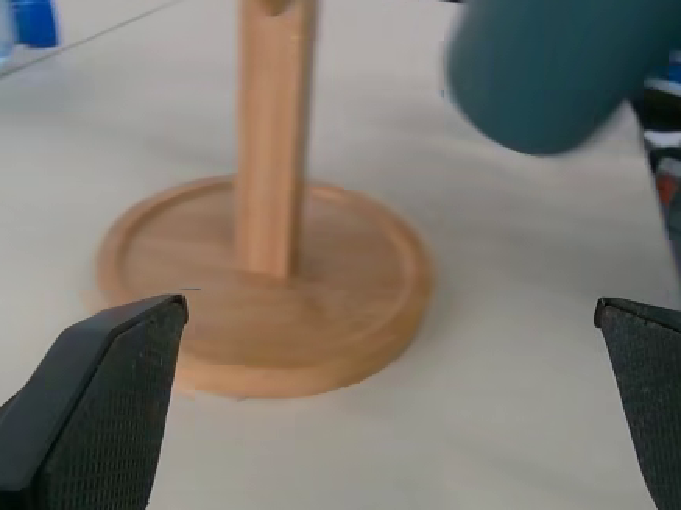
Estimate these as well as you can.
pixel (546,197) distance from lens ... 13.5 in
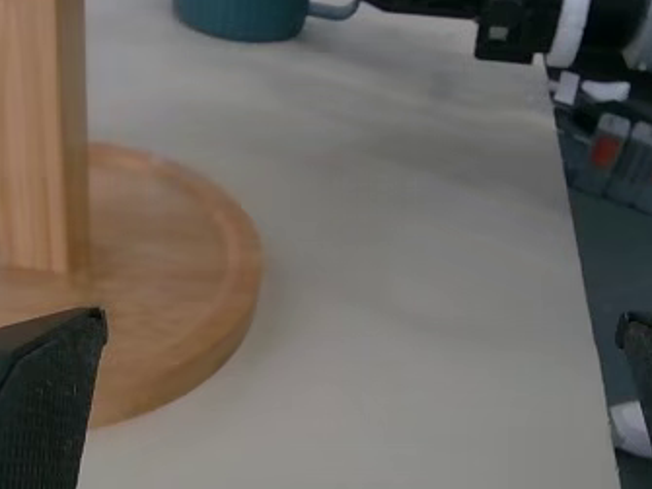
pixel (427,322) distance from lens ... 10.0 in
